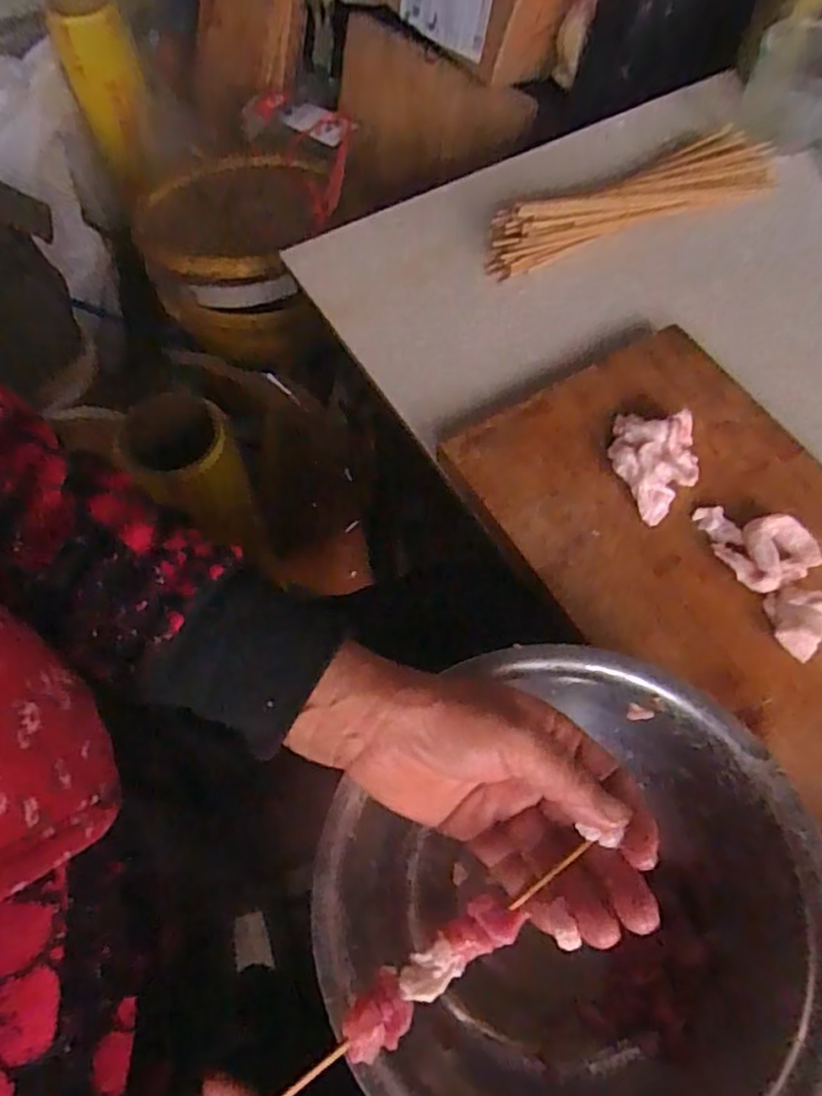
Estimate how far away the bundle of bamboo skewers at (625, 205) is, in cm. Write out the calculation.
Edge pixels: (487, 246), (770, 148)
Physical size ≈ 24.6 cm
Size in pixels = √((770 - 487)² + (246 - 148)²) = 299 px
Focal length ≈ 660 px
Depth = focal length × physical size / size in pixels = 660 × 24.6 / 299 = 54.3 cm
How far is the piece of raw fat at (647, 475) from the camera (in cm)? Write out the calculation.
Edge pixels: (652, 418), (652, 527)
Physical size ≈ 7.0 cm
Size in pixels = 527 - 418 = 109 px
Depth = focal length × physical size / size in pixels = 660 × 7.0 / 109 = 42.4 cm
